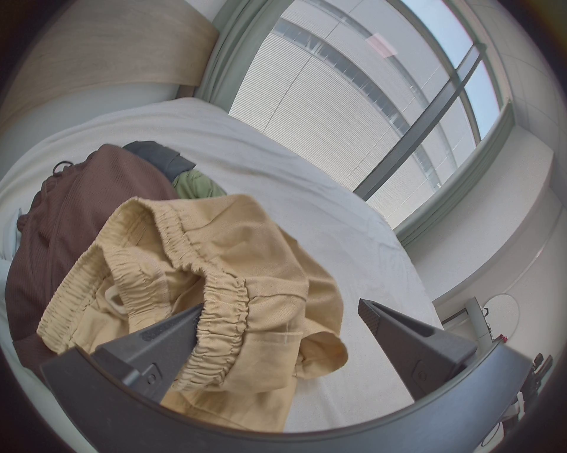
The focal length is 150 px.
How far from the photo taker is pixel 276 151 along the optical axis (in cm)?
75.4

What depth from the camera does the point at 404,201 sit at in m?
1.37

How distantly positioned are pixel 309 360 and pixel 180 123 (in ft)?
2.31

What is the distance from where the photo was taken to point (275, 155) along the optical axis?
69.0cm

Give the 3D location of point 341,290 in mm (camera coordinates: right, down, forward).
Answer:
(134, 148, 323)

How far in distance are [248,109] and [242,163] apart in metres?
0.81

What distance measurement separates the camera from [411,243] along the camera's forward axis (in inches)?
61.36

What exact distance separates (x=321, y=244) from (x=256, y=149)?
486 mm

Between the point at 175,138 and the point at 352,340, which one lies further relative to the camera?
the point at 175,138

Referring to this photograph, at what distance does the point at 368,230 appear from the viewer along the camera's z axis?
29.70 inches

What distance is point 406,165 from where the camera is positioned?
1.11 metres

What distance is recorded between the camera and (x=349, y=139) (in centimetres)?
109.3

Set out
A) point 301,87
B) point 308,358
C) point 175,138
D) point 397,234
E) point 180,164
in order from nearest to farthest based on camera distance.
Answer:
1. point 308,358
2. point 180,164
3. point 175,138
4. point 301,87
5. point 397,234

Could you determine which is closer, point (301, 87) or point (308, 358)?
point (308, 358)

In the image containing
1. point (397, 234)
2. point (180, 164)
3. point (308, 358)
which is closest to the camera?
point (308, 358)

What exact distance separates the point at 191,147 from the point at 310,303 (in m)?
0.46

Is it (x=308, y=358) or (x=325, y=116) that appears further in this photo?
(x=325, y=116)

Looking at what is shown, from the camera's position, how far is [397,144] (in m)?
1.08

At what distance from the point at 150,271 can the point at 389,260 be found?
842 millimetres

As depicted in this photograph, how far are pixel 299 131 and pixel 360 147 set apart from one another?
55.4cm

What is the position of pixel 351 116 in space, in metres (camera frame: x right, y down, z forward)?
(0.536, -0.858, 0.967)

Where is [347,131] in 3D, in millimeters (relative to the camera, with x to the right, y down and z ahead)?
(522, -764, 1053)

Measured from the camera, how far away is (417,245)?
5.062 ft
